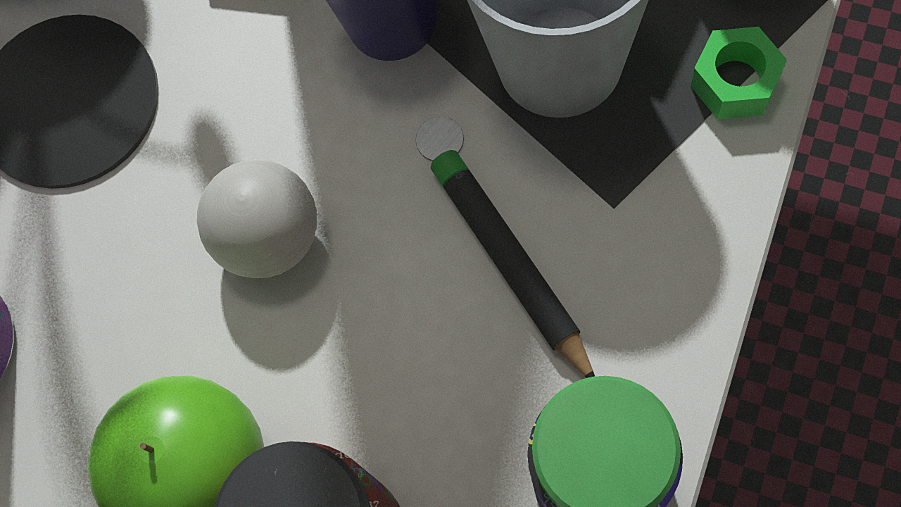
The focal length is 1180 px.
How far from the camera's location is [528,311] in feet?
1.817

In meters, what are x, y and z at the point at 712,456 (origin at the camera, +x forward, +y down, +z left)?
(1.150, 0.198, -0.255)

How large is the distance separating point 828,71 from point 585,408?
92.3 cm

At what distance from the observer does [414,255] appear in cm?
57.9

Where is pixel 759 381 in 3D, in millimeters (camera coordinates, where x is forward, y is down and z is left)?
(1168, 127, -307)

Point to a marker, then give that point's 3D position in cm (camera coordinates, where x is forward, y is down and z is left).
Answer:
(511, 260), at (55.7, 0.3, -2.9)

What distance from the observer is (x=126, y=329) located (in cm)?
58.2

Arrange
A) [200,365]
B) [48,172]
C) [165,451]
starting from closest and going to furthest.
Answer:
[165,451] < [200,365] < [48,172]

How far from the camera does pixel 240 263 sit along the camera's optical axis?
545 mm

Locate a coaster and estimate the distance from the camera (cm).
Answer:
(73, 100), 62.1 cm

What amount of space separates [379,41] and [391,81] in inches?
1.11

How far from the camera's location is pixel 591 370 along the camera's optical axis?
1.782 feet

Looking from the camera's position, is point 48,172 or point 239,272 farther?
point 48,172

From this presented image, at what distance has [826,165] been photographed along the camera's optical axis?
1.232 meters

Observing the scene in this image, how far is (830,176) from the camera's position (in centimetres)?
122.7

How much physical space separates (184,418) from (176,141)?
17.5 centimetres

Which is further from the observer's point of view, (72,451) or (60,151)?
(60,151)

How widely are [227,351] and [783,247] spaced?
0.780 m

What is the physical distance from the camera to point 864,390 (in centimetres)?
115.5
